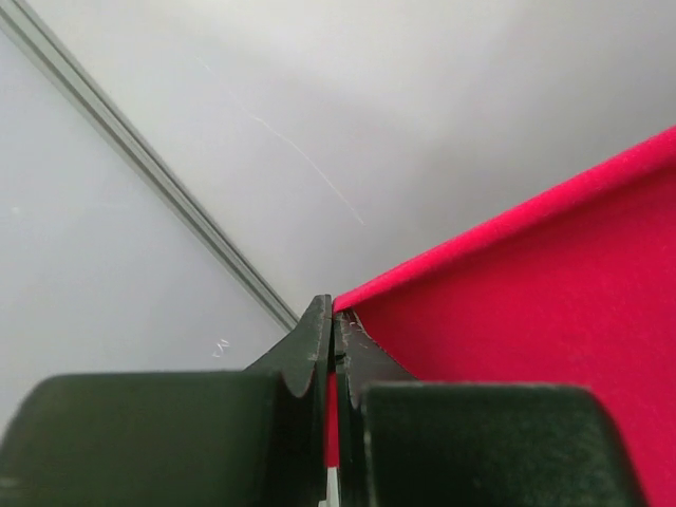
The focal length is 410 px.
How far does the camera sit from the spot at 222,168 in cm? Answer: 63.2 centimeters or so.
how far apart the spot at 222,168 and the spot at 88,21
(Unit: cm) Answer: Looks like 23.9 centimeters.
What depth does the camera see the spot at 2,165 at in cm? Answer: Estimated at 40.5 centimeters.
Straight-line distance, the spot at 71,280 to the spot at 2,165 in cm? Answer: Just about 13.0 centimeters.
